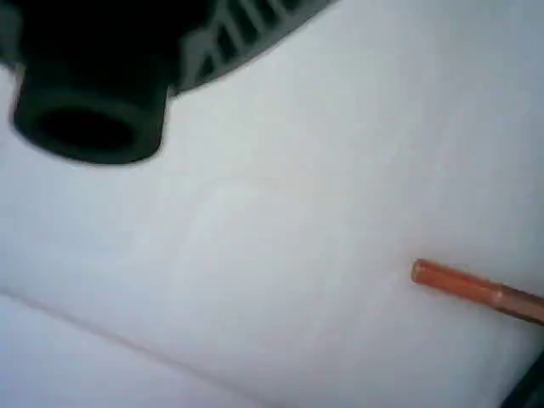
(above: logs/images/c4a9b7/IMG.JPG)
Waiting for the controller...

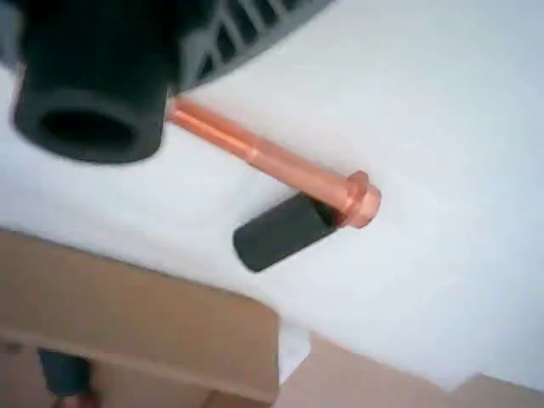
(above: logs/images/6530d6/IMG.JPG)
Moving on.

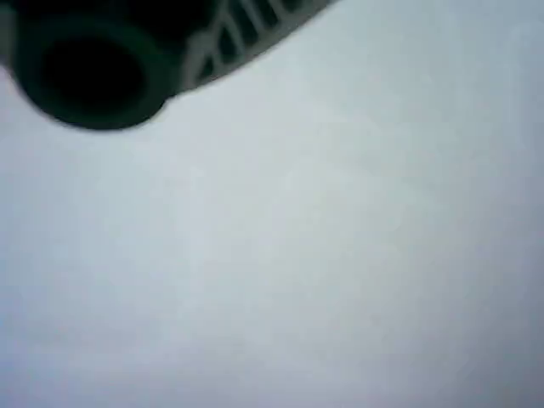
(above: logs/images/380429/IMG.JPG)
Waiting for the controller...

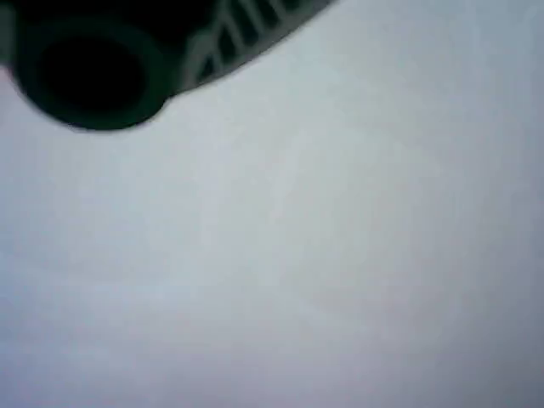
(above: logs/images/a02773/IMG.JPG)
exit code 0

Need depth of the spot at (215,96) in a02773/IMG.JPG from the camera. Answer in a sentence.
The spot at (215,96) in a02773/IMG.JPG is at a depth of 208 millimetres.

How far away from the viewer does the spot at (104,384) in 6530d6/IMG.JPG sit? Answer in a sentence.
Along the camera's viewing axis, the spot at (104,384) in 6530d6/IMG.JPG is 203 millimetres out.

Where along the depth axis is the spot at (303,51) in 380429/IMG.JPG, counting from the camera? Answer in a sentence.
The spot at (303,51) in 380429/IMG.JPG is at a depth of 199 millimetres.

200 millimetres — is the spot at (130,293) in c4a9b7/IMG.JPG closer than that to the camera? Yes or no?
No

